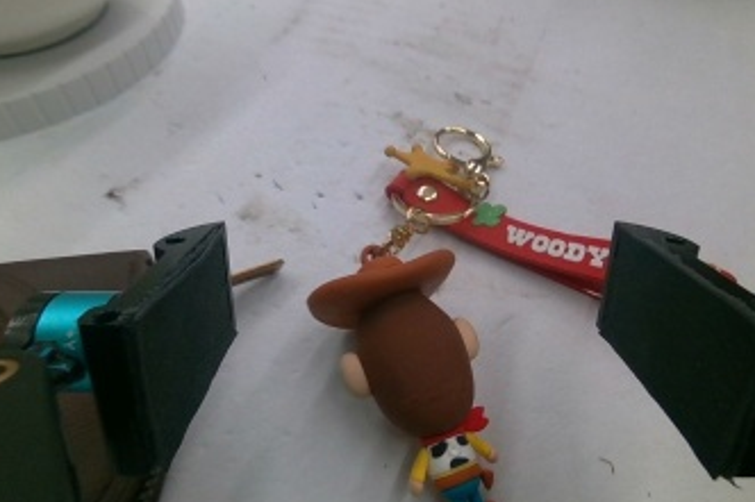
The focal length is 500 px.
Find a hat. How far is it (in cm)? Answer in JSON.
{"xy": [387, 275], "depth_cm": 12.2}
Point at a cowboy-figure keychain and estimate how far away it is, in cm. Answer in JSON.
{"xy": [403, 369], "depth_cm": 11.4}
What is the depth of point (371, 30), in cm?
25.0
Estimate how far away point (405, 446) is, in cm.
12.7
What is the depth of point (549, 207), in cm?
17.9
